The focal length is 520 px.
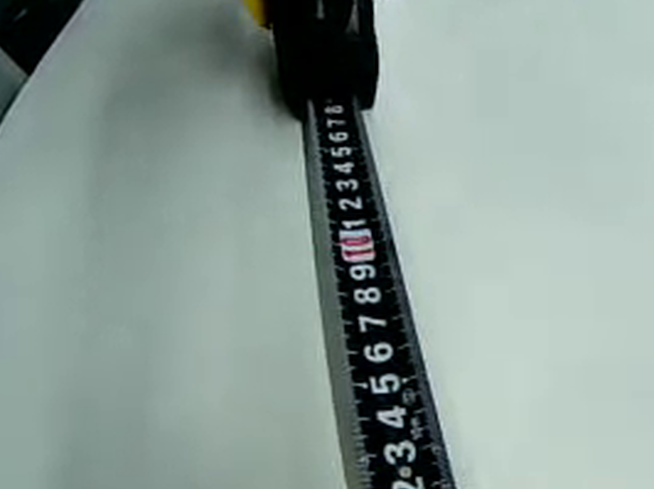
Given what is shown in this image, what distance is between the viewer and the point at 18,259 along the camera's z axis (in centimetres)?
21.6

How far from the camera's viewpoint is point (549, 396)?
0.141 m

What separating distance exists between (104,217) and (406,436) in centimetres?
16.6

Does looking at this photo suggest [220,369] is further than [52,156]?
No

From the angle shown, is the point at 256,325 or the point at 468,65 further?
the point at 468,65

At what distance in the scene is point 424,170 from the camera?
209 millimetres

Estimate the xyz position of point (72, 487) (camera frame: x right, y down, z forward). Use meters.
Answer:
(-0.087, 0.076, 0.144)

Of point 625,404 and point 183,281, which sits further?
point 183,281

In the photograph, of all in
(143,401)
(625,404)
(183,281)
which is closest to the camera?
(625,404)

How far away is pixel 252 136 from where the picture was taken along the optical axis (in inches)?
9.45

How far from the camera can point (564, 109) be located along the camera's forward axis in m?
0.226

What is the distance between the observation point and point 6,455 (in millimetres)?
153

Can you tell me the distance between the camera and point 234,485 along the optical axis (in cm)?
13.9

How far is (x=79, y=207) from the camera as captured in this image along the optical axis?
9.02 inches

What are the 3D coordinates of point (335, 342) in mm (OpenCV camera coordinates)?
(2, 29, 155)

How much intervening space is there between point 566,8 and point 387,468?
1.039 feet

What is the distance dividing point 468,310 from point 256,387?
2.86 inches

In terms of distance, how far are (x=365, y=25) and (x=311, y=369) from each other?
14.4 cm

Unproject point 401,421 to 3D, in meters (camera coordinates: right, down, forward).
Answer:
(0.019, 0.045, 0.127)

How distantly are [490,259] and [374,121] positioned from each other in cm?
9.2

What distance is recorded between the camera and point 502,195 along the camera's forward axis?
19.5cm

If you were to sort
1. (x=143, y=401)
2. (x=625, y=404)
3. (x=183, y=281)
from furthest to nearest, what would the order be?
(x=183, y=281) → (x=143, y=401) → (x=625, y=404)

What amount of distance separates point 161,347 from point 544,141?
178 mm
